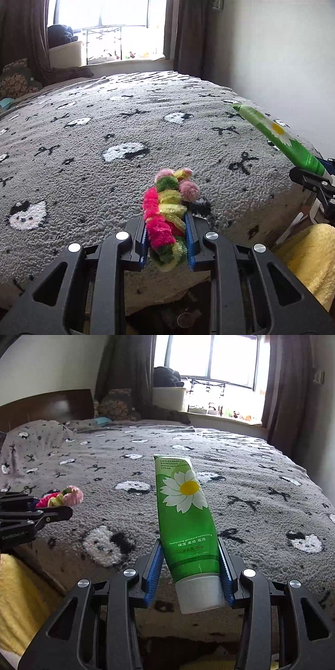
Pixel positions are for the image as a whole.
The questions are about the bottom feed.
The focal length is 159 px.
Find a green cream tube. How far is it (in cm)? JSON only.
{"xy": [186, 515], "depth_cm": 12.1}
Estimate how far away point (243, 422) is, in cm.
154.0
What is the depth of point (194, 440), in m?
0.798
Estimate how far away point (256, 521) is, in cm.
30.6
